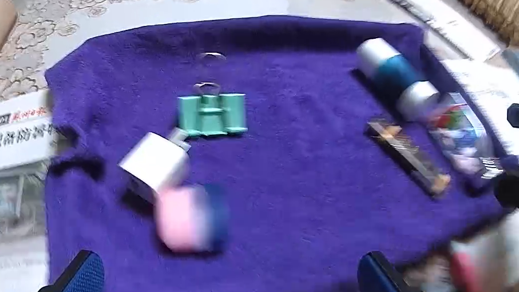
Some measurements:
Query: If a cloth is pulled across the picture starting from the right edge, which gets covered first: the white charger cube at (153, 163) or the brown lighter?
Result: the brown lighter
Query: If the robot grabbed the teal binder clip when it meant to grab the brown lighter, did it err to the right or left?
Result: left
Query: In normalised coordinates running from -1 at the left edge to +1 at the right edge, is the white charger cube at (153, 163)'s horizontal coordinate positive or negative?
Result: negative
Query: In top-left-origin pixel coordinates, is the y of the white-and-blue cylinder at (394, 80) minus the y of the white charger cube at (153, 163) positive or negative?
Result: negative
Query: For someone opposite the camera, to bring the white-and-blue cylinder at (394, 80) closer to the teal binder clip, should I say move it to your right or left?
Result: right
